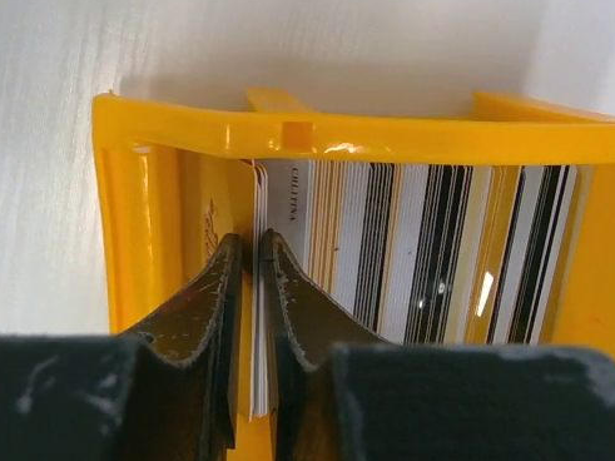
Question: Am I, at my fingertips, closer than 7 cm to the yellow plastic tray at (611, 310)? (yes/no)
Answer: No

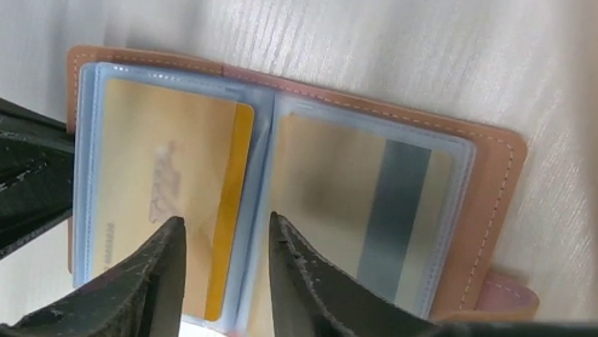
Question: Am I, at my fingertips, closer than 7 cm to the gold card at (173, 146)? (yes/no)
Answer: Yes

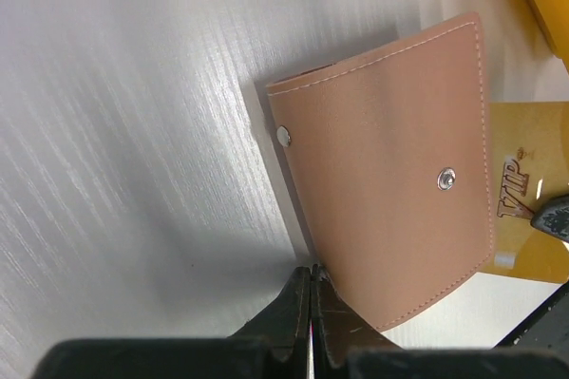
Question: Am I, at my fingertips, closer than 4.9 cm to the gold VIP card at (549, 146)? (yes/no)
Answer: No

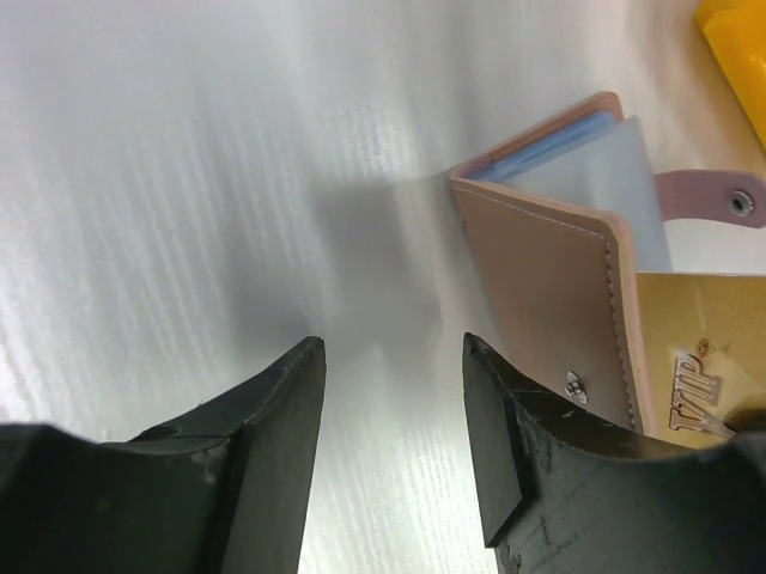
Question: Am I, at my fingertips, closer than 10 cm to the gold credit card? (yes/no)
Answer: Yes

